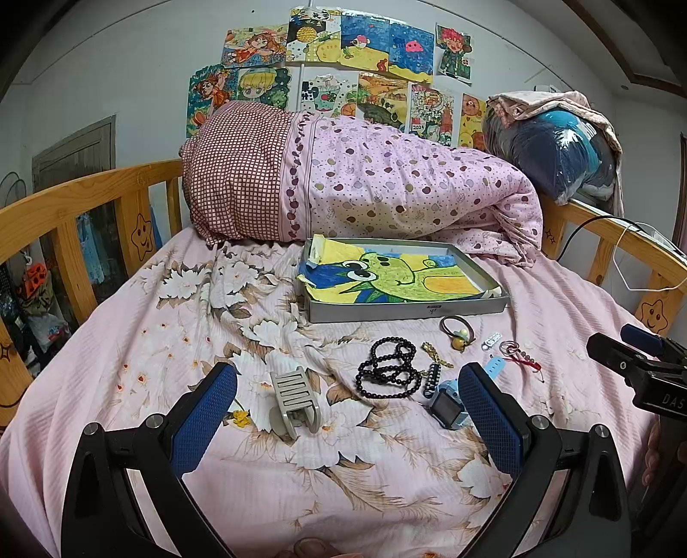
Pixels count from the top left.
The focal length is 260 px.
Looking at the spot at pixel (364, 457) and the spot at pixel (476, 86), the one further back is the spot at pixel (476, 86).
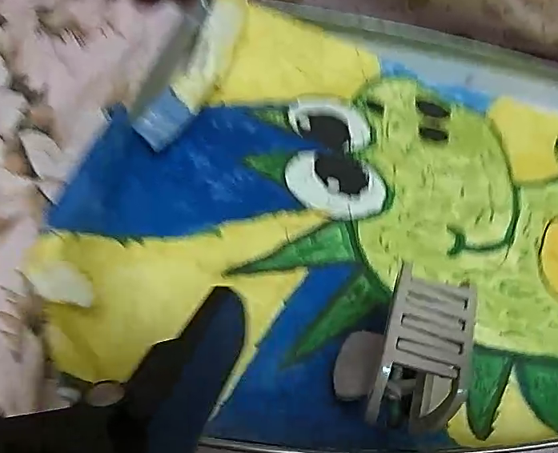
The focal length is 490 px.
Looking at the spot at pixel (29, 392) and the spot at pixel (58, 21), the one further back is the spot at pixel (58, 21).
